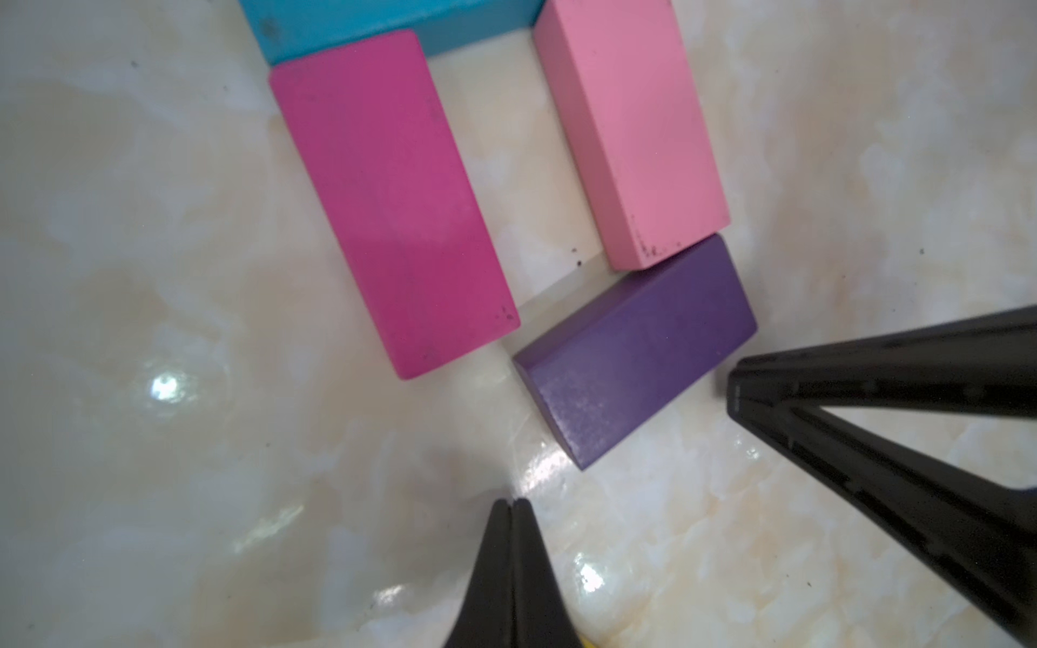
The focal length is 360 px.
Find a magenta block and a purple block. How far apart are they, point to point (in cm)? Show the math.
Magenta block: at (392, 208), depth ≈ 7.2 cm
Purple block: at (635, 346), depth ≈ 9.0 cm
Difference across the image ≈ 6.0 cm
Depth difference = 9.0 - 7.2 = 1.8 cm
Total distance = √(difference across the image² + depth difference²) = √(6.0² + 1.8²) = 6.3 cm
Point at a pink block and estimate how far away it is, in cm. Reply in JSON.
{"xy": [629, 128], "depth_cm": 8.3}
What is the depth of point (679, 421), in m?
0.112
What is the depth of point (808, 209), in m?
0.118
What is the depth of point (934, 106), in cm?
12.9
